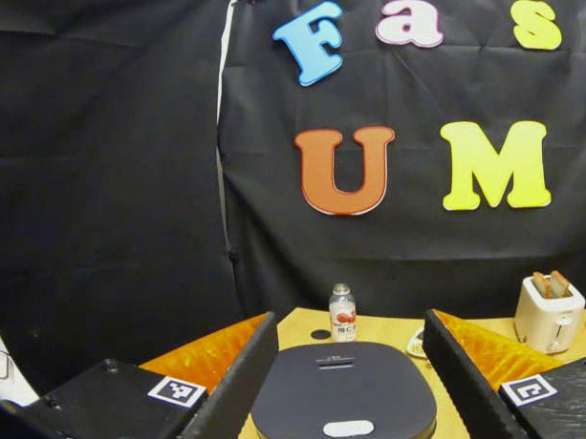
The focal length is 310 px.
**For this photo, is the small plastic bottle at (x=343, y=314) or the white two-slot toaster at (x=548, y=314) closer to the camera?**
the white two-slot toaster

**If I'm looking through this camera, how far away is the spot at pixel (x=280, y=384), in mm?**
379 millimeters

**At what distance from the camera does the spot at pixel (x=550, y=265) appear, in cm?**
66.3 centimeters

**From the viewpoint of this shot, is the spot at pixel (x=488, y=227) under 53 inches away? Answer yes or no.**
yes

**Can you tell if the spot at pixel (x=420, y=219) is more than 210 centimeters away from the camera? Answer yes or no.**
no

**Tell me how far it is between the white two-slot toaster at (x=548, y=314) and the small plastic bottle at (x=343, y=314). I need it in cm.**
44.9 centimeters

